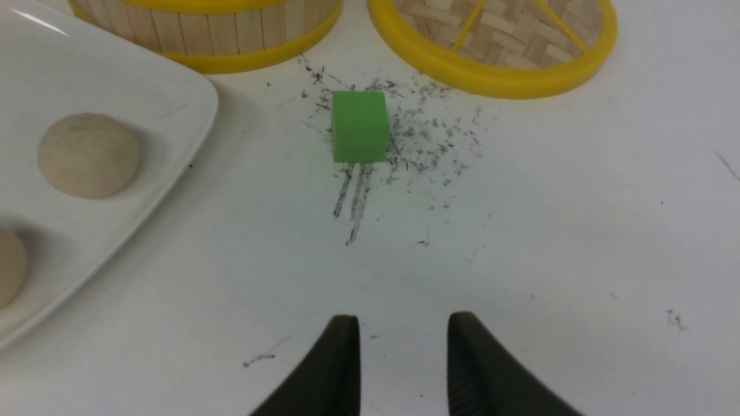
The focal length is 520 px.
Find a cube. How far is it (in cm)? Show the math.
Location: (361, 126)
Edge pixels: (361, 92), (361, 162)
Size in the image = 162 - 92 = 70 px
True size ≈ 4.7 cm
Depth = focal length * true size / size in the image = 520 * 4.7 / 70 = 34.9 cm
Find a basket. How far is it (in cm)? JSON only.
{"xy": [224, 36], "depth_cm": 36.4}
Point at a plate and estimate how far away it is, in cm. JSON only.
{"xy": [73, 70], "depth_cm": 36.4}
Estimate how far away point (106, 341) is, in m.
0.27
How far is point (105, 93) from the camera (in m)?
0.36
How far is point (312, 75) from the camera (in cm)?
40.1
